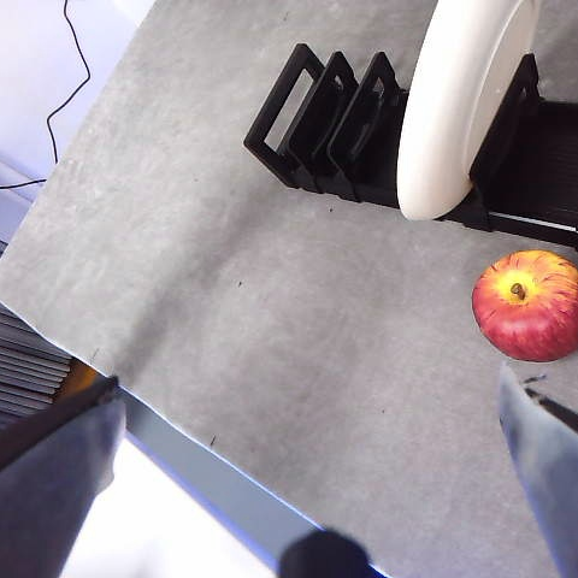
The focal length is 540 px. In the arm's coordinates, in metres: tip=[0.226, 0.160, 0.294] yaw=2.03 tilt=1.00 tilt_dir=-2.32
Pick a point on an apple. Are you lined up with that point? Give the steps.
Apple: at (532, 305)
Going straight down, the gripper lands at: (522, 528)
Gap right in the image: about 0.039 m
Gap up in the image: about 0.118 m
Image right, in the arm's axes = (cos(yaw), sin(yaw)) = (cos(2.03), sin(2.03)) = (-0.443, 0.896)
Image up, in the arm's axes = (-sin(yaw), cos(yaw)) = (-0.896, -0.443)
Move = gap right * image right + gap up * image up = 0.039 * (-0.443, 0.896) + 0.118 * (-0.896, -0.443) = (-0.123, -0.017) m
Goal = tip + move = (0.226, 0.160) + (-0.123, -0.017) = (0.103, 0.143) m
Distance to move = sqrt((-0.123)^2 + (-0.017)^2) = 0.124 m
Lined up (within 0.02 m)? 0.124 >= 0.02, so no
